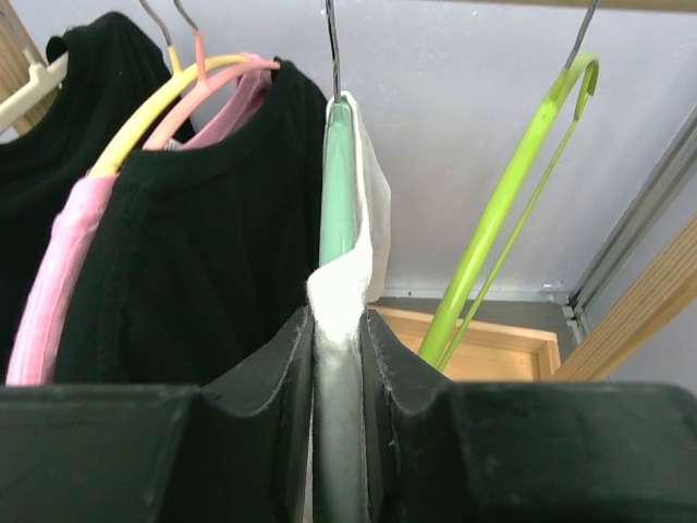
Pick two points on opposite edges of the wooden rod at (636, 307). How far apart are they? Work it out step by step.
Physical size ≈ 4.4 cm
Opposite edges: (623, 295), (660, 329)
Apparent size = sqrt((660 - 623)^2 + (329 - 295)^2) = 50 px
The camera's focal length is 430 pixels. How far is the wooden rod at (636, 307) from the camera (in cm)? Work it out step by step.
Depth = focal length * physical size / apparent size = 430 * 4.4 / 50 = 37.8 cm
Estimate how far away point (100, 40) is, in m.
0.354
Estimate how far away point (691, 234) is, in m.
0.322
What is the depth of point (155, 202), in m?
0.219
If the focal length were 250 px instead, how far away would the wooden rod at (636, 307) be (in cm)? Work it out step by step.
Depth = focal length * physical size / apparent size = 250 * 4.4 / 50 = 22.0 cm
